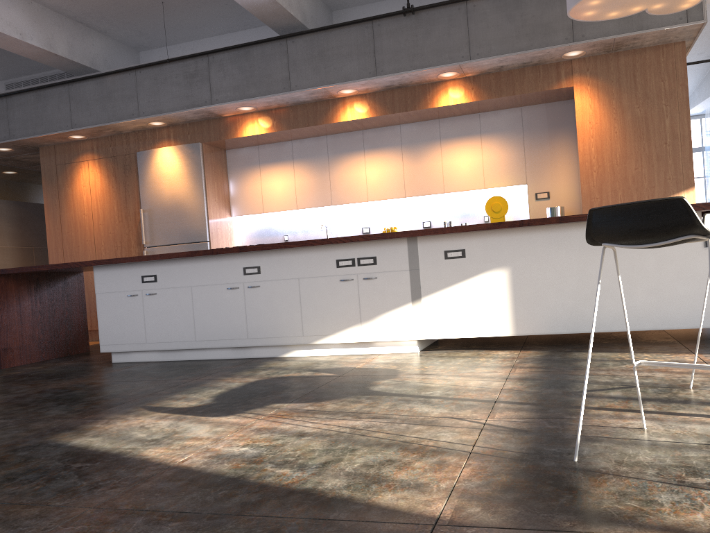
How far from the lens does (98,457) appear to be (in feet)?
8.27

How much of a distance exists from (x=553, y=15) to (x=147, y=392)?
5.01 meters

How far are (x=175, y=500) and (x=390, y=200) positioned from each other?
603 cm

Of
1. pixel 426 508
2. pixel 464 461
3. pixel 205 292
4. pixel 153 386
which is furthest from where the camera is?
pixel 205 292

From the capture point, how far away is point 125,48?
831 centimetres

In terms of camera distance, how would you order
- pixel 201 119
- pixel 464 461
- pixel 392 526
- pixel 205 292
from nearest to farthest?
pixel 392 526, pixel 464 461, pixel 205 292, pixel 201 119

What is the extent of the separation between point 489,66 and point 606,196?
5.97 ft

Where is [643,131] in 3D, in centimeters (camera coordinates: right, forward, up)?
(266, 623, 150)

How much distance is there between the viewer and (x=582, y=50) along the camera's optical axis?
614 centimetres

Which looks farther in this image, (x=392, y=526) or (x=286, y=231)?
(x=286, y=231)

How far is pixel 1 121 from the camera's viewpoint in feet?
26.3

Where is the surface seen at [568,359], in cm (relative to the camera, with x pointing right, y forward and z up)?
(122, 400, -52)

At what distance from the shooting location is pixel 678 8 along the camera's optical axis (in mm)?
5105

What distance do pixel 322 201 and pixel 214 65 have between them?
203 centimetres

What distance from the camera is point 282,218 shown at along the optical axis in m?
8.30

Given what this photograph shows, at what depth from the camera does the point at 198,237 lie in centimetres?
773

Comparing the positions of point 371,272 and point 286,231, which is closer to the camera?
point 371,272

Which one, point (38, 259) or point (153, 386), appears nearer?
point (153, 386)

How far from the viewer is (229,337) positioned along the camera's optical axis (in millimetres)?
5317

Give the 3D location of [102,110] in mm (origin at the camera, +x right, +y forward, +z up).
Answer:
(-3433, 7555, 2080)

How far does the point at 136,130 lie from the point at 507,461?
7.32 metres

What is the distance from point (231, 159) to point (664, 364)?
23.0 ft

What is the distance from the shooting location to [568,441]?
225cm
